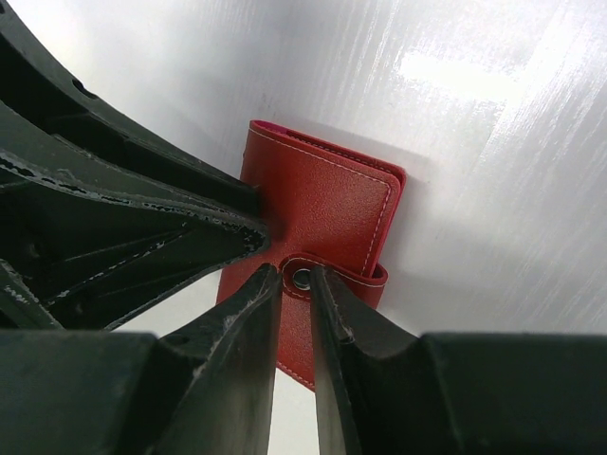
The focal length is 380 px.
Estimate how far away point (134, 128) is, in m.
0.14
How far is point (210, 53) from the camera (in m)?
0.18
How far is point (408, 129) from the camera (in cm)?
14.3
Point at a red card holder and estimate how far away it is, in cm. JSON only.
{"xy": [329, 196], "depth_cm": 14.5}
